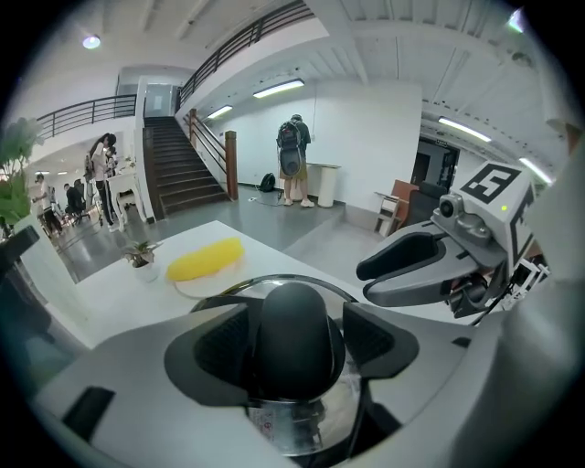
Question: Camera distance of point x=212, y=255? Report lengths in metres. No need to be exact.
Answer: 0.25 metres

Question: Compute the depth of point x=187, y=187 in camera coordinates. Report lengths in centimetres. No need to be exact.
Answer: 212 centimetres

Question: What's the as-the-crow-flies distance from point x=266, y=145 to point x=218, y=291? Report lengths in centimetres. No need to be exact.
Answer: 380 centimetres

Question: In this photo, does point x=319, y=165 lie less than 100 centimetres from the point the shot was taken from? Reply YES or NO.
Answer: NO

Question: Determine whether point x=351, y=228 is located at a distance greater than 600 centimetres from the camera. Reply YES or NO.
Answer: NO

